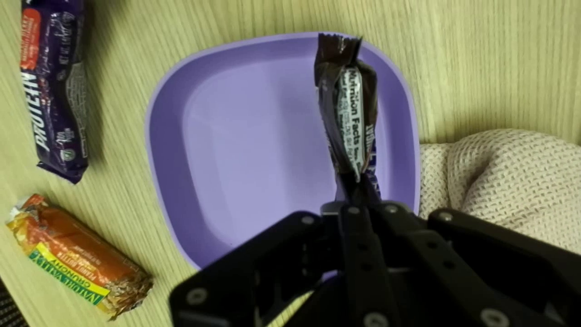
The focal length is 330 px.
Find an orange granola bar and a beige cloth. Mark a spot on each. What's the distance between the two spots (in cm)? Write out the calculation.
Orange granola bar: pixel (79, 260), depth ≈ 26.5 cm
Beige cloth: pixel (517, 186), depth ≈ 20.1 cm
Gap in the image plane ≈ 31.4 cm
Depth gap = 26.5 - 20.1 = 6.4 cm
Straight-line distance = √(gap in the image plane² + depth gap²) = √(31.4² + 6.4²) = 32.0 cm
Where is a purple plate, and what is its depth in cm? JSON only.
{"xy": [245, 136], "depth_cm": 25.3}
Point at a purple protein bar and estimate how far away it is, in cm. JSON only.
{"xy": [56, 96], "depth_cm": 22.1}
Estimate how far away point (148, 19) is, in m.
0.232
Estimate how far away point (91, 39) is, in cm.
23.7
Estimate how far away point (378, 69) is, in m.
0.217
